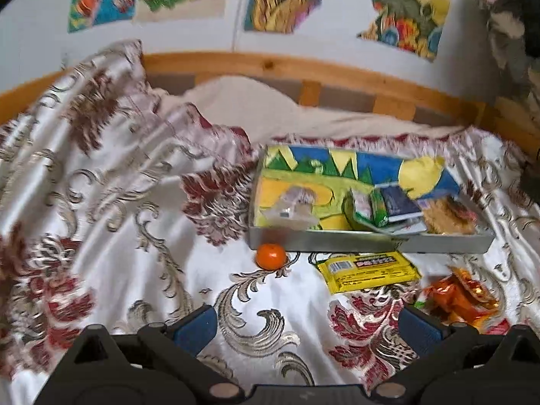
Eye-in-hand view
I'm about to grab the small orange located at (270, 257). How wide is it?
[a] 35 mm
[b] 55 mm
a
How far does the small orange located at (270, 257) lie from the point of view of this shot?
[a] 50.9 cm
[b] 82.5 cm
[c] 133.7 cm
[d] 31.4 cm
d
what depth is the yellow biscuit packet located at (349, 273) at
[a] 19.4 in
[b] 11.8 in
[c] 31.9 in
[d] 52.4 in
b
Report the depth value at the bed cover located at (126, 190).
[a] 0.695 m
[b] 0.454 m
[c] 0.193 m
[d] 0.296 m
d
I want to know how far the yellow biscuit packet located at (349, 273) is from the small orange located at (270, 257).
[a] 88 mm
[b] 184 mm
a
